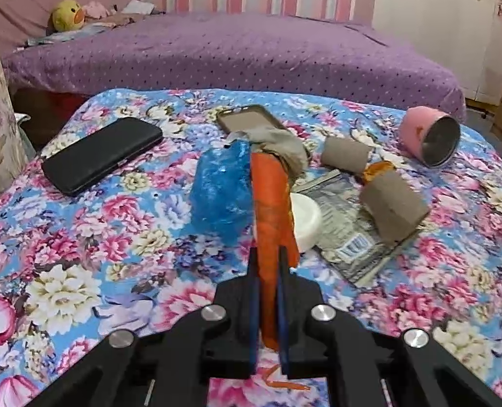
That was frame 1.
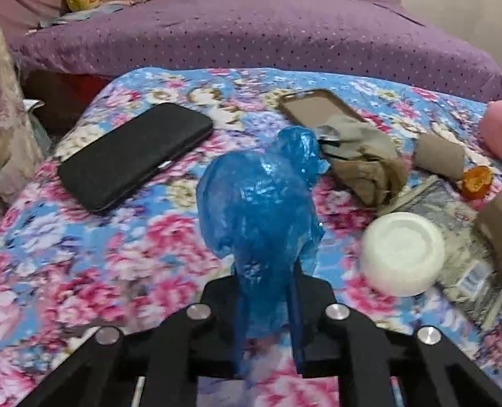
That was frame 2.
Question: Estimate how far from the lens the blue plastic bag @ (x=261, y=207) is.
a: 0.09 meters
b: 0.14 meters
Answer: a

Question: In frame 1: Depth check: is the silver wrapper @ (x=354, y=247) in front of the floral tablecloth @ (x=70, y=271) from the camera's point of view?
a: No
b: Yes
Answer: a

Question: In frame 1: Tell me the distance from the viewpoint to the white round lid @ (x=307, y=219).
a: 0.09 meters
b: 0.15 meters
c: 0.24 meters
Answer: c

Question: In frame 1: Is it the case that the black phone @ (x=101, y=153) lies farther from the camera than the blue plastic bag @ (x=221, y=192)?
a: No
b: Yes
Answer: b

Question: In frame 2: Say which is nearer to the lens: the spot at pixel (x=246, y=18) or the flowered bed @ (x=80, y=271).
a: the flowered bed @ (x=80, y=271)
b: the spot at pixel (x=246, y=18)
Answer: a

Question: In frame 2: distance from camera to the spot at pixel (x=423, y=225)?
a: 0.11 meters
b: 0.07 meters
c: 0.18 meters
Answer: c

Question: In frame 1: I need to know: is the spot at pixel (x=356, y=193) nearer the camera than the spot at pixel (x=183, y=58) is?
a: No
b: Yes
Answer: b

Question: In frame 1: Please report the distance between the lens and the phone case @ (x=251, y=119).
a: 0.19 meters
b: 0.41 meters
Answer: b

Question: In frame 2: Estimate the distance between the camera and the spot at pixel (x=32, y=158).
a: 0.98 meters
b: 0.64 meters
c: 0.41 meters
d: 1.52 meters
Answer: c

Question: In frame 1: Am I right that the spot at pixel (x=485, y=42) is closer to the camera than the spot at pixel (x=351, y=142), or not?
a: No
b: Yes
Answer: a

